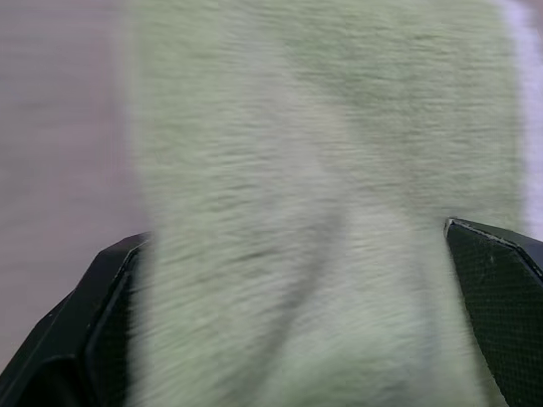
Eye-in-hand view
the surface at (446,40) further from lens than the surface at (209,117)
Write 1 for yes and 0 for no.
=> 1
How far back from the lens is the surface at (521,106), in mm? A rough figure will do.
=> 105
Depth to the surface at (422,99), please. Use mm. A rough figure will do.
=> 96
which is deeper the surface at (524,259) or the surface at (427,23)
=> surface at (427,23)
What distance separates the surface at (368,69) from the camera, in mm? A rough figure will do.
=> 92
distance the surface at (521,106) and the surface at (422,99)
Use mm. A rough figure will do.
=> 31
